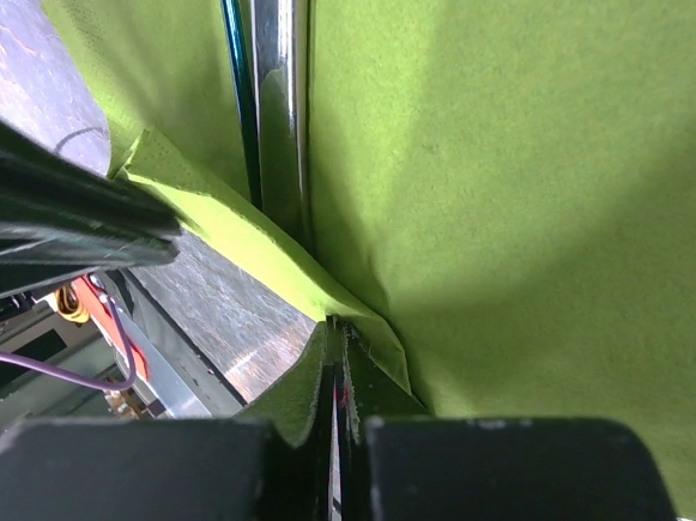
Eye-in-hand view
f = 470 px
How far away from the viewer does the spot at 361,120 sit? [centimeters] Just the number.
9.6
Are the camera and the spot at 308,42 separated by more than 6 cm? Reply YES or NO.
YES
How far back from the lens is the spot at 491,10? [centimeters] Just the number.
6.6
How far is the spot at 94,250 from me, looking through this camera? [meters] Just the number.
0.139
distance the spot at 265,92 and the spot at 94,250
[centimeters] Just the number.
7.3
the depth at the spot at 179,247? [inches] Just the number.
9.4
